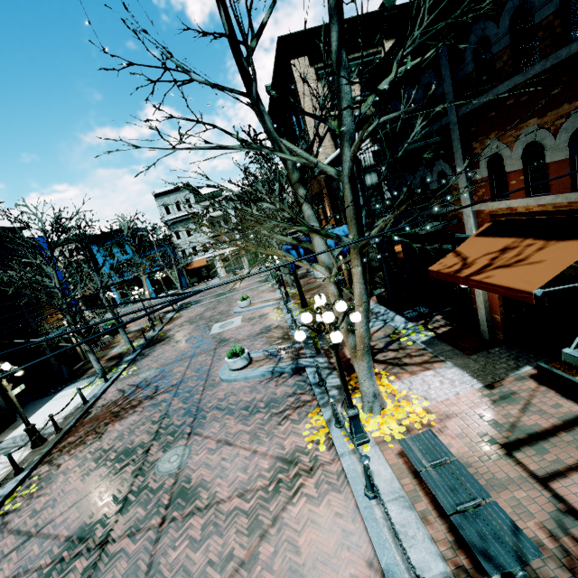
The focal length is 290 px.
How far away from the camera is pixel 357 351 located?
7.14m

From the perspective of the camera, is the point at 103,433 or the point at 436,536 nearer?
the point at 436,536

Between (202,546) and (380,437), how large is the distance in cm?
428

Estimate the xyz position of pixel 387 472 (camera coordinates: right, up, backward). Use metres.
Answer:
(2.00, -3.71, -5.84)

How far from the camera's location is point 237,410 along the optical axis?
9.70 m

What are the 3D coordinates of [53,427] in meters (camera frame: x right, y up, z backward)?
(-9.89, -5.83, -12.15)

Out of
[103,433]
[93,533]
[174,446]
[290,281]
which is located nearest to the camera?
[93,533]

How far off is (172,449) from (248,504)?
3.63 metres

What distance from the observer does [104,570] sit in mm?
5781

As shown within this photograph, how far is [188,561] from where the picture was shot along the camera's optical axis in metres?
5.47

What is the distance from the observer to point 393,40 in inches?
610

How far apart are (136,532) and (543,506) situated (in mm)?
7845

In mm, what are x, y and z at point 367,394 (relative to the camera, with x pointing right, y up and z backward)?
(1999, -2692, -7395)

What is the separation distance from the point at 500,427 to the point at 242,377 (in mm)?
8334

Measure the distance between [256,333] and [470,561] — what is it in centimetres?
1295

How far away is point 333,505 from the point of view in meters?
5.68

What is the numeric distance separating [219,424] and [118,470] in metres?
3.06

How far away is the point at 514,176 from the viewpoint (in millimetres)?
6746

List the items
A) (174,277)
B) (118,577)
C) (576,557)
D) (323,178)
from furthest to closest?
(174,277) → (323,178) → (118,577) → (576,557)

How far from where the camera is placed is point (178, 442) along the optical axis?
9.00 metres

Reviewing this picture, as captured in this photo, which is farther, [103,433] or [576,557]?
[103,433]

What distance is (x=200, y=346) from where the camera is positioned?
16953mm

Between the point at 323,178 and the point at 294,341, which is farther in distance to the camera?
the point at 323,178
